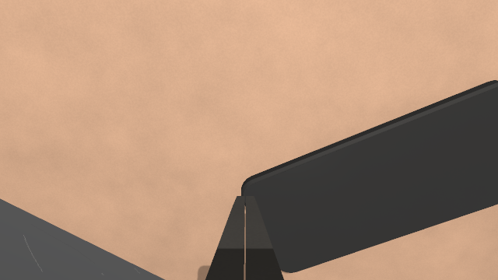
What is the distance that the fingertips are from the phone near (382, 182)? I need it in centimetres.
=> 8 centimetres
